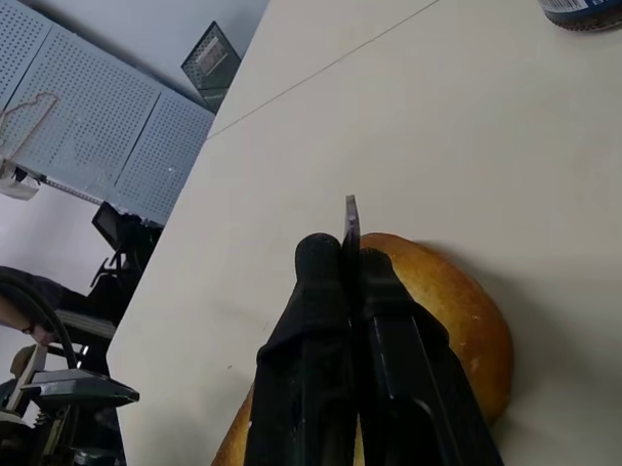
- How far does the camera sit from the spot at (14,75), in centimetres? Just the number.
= 120.8
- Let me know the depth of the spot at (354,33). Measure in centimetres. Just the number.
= 34.8
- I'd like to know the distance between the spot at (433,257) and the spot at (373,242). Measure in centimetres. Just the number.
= 3.0
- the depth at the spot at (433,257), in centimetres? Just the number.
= 14.6
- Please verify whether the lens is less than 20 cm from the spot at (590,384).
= Yes
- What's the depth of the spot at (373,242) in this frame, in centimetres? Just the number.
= 17.0
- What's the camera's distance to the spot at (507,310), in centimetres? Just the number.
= 13.0
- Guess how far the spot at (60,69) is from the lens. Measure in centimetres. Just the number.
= 127.0
